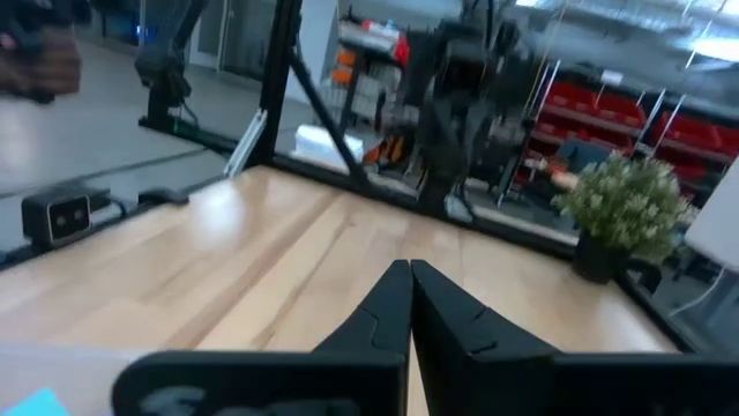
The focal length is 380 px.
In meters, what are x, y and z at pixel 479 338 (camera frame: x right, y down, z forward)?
(0.018, 0.021, 0.062)

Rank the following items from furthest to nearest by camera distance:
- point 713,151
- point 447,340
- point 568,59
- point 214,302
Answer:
1. point 568,59
2. point 713,151
3. point 214,302
4. point 447,340

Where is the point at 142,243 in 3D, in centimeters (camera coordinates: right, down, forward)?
(-25.0, 3.7, 40.8)

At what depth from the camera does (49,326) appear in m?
0.279

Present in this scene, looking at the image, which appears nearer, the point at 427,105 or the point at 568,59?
the point at 427,105

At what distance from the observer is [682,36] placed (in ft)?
12.627

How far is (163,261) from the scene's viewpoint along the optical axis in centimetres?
38.8

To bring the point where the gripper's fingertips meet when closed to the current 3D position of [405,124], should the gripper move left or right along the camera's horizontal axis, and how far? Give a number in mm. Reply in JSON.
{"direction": "right", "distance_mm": 30}

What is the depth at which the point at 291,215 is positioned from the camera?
581mm

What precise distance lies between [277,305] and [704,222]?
394 mm

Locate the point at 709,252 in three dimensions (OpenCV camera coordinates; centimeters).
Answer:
(27.5, 3.5, 30.2)

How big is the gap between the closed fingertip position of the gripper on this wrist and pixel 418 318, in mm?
23

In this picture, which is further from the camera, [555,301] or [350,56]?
[350,56]

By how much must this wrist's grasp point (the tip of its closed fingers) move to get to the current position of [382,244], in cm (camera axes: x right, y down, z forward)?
(0.7, 3.4, 46.5)

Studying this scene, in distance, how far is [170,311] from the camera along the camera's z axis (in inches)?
12.85

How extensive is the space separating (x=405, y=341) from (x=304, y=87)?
70.5 cm

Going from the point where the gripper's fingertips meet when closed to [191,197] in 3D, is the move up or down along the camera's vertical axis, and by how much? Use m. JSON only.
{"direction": "up", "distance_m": 0.037}

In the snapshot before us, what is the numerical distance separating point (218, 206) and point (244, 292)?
21.1cm

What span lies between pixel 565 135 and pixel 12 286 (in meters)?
4.296

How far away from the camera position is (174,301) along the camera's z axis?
13.37 inches

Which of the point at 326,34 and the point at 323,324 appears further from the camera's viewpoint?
the point at 326,34

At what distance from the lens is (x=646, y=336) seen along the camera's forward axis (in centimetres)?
51.6

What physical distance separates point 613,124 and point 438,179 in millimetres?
3794

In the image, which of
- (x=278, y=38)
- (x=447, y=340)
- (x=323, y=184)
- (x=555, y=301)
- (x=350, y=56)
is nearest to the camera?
(x=447, y=340)

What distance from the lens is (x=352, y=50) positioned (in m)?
2.665

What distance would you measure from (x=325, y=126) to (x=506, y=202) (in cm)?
301.1

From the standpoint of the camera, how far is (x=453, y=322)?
0.068m
